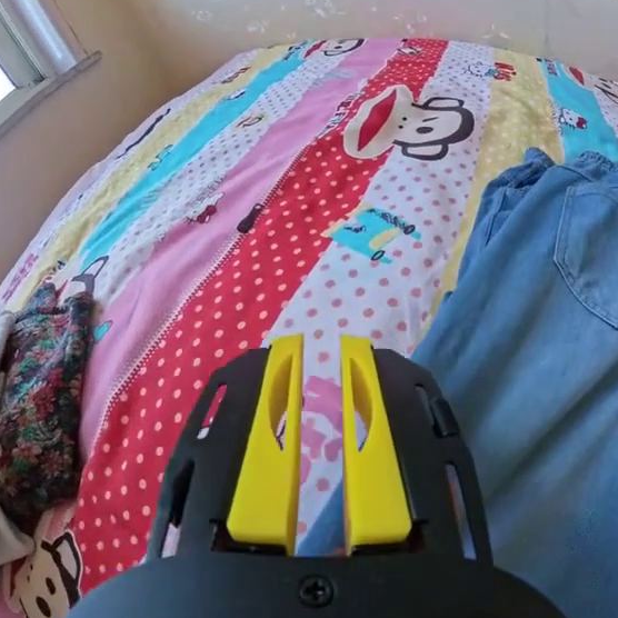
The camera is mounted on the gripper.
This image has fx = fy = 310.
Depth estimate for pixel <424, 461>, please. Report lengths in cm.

6.8 cm

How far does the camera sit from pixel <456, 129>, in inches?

11.9 in

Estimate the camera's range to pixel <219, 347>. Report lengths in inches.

8.9 in

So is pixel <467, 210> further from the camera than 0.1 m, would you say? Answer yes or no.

yes

